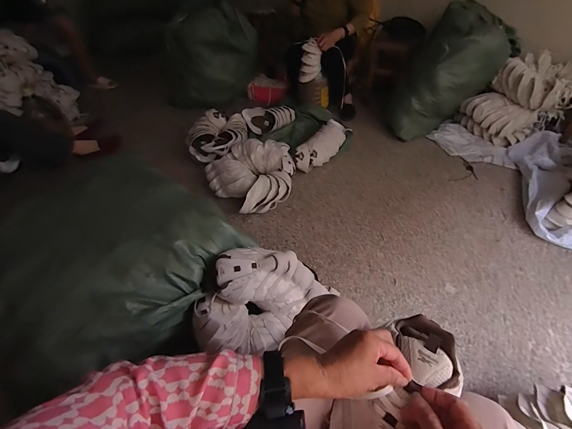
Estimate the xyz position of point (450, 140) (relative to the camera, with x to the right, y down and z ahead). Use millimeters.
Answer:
(908, -407, 1591)

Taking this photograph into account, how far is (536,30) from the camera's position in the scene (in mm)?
1847

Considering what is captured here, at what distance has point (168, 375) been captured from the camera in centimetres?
29.8

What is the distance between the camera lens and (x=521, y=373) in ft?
2.58

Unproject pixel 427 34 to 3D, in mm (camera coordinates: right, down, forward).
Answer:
(857, -1088, 1743)

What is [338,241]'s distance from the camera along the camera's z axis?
113.2 cm

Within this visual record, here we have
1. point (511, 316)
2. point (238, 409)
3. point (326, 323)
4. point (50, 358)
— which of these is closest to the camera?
point (238, 409)

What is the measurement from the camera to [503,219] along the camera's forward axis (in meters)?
1.20

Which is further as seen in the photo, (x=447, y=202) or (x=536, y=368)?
(x=447, y=202)

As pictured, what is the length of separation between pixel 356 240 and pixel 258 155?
0.58 metres

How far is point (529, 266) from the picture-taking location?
1.03 m

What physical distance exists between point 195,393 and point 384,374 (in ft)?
0.73

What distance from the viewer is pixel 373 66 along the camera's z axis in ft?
6.17

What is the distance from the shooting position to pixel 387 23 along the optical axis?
1776mm

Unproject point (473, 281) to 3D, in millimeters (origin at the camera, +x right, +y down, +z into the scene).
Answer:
(638, 228, 982)

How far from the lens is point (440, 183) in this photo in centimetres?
136.5

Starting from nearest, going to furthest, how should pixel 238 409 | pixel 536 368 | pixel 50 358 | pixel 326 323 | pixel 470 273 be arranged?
pixel 238 409, pixel 326 323, pixel 50 358, pixel 536 368, pixel 470 273

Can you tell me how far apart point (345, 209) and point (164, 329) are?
834 millimetres

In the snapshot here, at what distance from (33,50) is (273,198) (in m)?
1.27

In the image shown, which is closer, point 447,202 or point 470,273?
point 470,273

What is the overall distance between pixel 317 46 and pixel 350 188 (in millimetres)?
831

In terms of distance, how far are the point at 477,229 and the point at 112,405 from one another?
4.242 ft

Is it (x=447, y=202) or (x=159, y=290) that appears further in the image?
(x=447, y=202)
